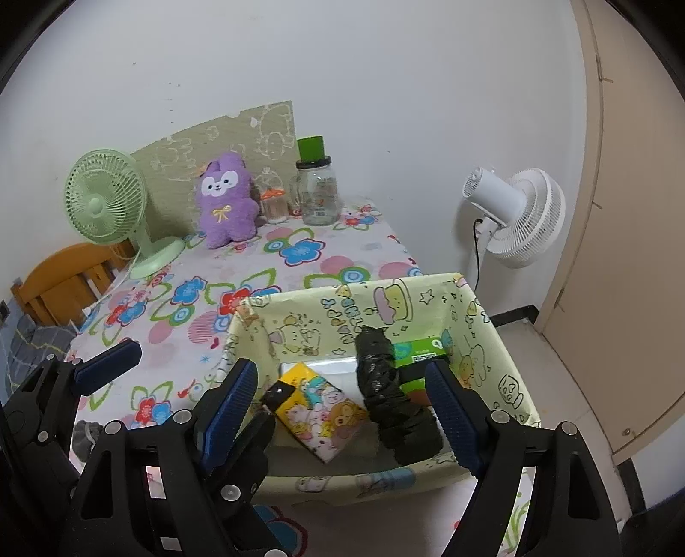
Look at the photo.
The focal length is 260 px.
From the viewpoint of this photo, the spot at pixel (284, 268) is 17 in away.
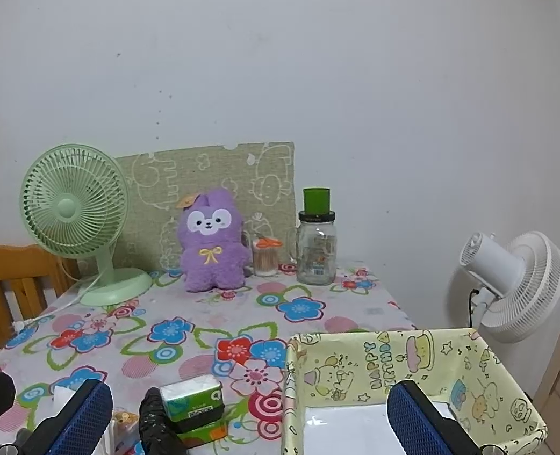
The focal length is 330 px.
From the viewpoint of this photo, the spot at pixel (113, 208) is 21 in away.
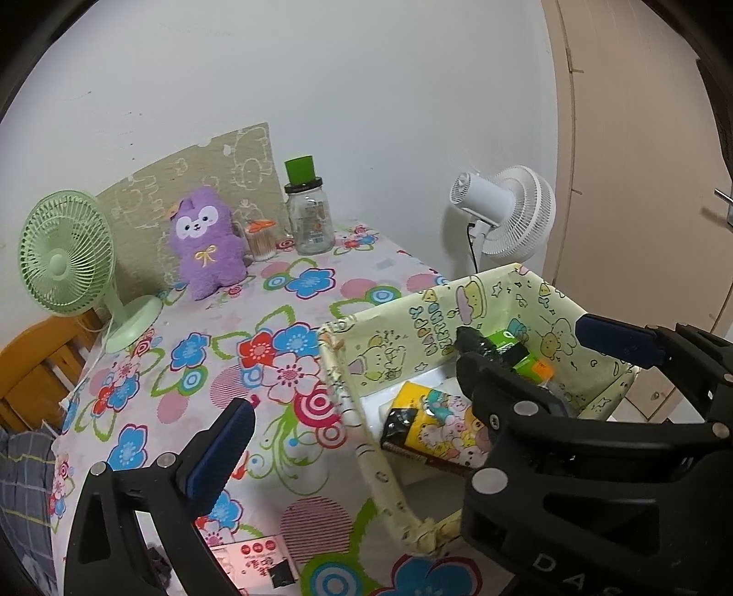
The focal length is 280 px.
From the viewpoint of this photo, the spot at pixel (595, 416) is 4 in away.
